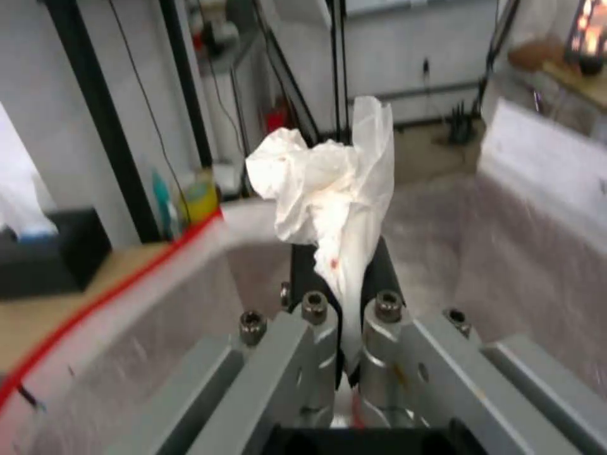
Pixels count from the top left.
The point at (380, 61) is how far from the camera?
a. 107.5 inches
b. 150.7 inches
a
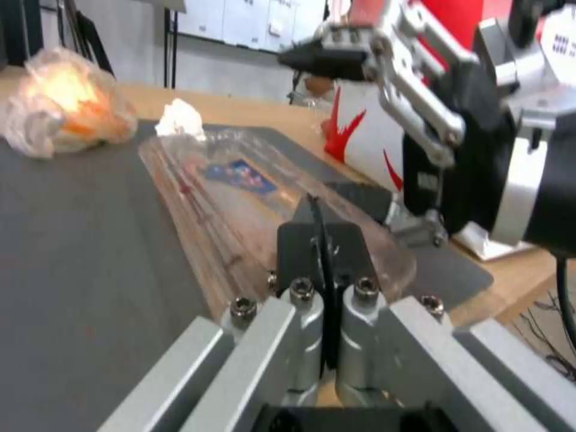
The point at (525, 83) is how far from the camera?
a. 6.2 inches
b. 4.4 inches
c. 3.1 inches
a
